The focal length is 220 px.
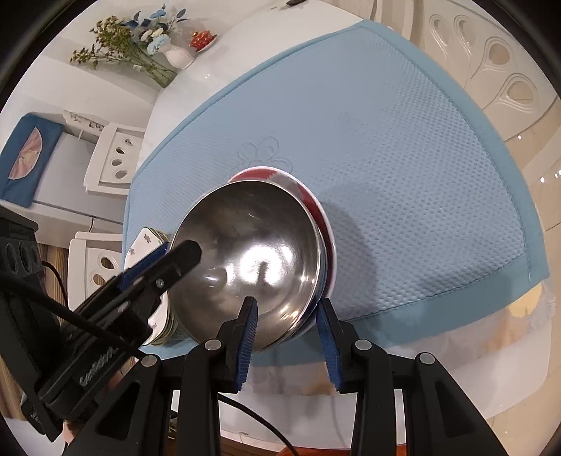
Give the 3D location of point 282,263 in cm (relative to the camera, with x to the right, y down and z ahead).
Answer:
(0.1, 1.0, 14.2)

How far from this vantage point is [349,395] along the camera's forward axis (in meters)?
0.17

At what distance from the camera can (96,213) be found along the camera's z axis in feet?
2.65

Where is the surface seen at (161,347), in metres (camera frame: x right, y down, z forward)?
(-0.208, 0.171, 0.305)

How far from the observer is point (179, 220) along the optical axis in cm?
33.2

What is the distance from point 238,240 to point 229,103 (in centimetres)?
32.0

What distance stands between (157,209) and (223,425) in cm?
41.0

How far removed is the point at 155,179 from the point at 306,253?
0.44 meters

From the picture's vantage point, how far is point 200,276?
149 mm

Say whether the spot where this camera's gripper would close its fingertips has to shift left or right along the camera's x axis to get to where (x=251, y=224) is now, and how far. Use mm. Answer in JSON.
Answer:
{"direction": "left", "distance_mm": 21}

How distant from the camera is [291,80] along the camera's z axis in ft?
0.85

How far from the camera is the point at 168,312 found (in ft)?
0.81

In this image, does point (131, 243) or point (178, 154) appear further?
point (131, 243)

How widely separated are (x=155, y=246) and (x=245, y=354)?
30.4 centimetres

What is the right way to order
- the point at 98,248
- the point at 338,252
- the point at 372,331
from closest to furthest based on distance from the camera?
the point at 372,331
the point at 338,252
the point at 98,248

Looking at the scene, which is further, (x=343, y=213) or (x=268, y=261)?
(x=343, y=213)

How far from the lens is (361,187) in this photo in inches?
7.55

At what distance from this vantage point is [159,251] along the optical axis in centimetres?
15.4

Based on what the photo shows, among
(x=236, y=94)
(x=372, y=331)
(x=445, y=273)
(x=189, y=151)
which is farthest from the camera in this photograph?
(x=189, y=151)

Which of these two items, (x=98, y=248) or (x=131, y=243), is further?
(x=98, y=248)

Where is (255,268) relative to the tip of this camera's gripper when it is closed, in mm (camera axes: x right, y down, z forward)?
(-19, -23, 20)

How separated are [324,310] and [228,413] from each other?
0.875 feet

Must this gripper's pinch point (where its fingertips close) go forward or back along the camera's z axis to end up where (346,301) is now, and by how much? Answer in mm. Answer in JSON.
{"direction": "forward", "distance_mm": 54}

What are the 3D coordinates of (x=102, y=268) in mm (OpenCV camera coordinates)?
(-527, 59, 477)

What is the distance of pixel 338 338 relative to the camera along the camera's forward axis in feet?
0.26

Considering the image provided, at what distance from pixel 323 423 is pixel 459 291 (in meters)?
0.19

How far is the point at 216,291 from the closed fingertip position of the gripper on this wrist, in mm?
51
